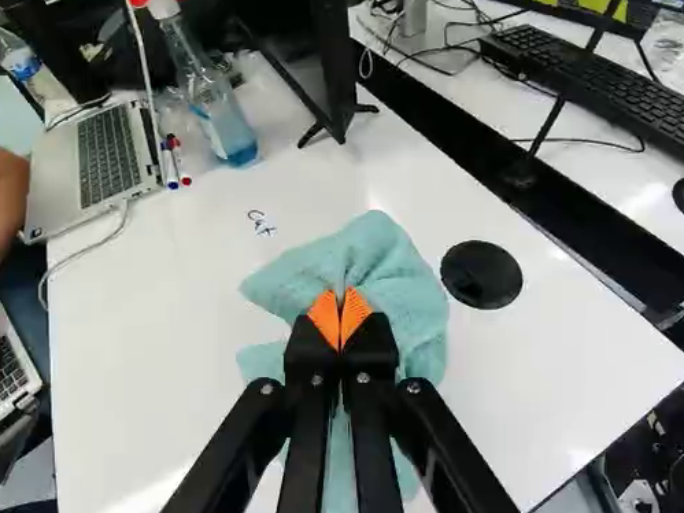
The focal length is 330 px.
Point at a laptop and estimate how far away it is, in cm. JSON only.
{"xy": [96, 162], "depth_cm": 58.3}
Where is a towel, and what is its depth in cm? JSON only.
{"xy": [370, 255], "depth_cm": 20.4}
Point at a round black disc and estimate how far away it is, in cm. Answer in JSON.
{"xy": [480, 275], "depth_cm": 37.4}
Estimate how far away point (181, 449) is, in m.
0.318
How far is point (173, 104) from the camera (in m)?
0.665
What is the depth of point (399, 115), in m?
0.598
